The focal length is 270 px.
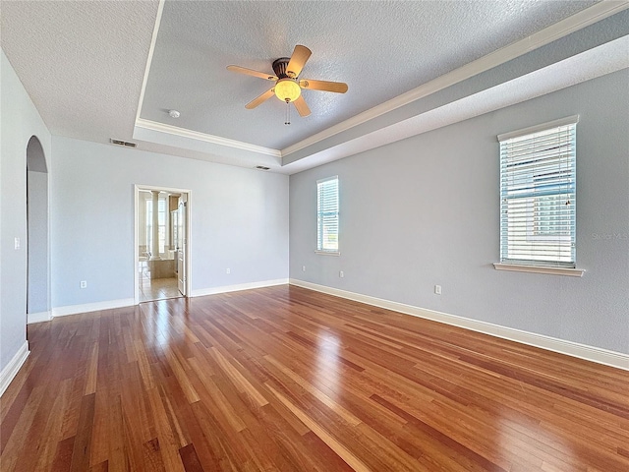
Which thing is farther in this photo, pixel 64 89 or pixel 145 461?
pixel 64 89

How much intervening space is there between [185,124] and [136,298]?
3148 millimetres

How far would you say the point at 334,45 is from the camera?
256cm

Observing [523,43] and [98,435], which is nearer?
[98,435]

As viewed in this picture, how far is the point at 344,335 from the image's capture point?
326 cm

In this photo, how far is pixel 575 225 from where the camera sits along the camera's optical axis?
106 inches

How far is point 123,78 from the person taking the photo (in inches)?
105

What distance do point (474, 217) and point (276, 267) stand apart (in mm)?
4490

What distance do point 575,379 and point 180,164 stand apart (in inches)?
245

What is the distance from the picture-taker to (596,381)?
2248mm

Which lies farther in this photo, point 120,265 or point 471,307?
point 120,265

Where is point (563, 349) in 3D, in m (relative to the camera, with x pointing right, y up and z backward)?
(2.57, -1.17, -2.76)

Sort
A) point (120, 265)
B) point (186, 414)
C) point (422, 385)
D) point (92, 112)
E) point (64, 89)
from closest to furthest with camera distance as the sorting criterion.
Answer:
point (186, 414) < point (422, 385) < point (64, 89) < point (92, 112) < point (120, 265)

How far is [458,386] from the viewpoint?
2.16 m

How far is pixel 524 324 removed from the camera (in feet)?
9.91

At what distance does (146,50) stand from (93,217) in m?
3.33

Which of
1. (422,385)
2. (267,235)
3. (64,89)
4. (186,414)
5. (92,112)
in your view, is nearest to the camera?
(186,414)

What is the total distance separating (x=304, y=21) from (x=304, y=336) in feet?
10.4

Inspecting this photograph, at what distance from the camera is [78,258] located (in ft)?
14.1

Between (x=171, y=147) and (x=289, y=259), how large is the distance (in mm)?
3580

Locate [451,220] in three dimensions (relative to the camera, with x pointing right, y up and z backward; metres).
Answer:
(1.88, 0.21, -3.68)

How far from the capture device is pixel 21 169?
2641 mm

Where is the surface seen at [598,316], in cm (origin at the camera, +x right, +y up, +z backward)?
(272, -77, -257)
